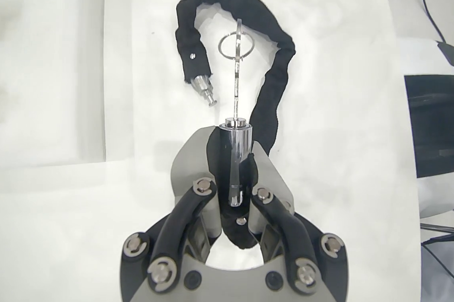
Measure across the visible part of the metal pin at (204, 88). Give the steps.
Physical size: about 3.7 cm
Edges: (197, 77), (215, 104)
Size in pixels = sqrt((215 - 197)^2 + (104 - 77)^2) = 32 px
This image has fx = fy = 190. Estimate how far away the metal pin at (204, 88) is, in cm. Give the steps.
Distance from the camera = focal length * physical size / size in pixels = 190 * 3.7 / 32 = 22.0 cm
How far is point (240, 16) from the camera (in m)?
0.227
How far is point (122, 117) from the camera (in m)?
0.217
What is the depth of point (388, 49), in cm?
25.9
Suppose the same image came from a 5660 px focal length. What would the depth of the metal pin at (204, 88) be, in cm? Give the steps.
Distance from the camera = focal length * physical size / size in pixels = 5660 * 3.7 / 32 = 654.4 cm
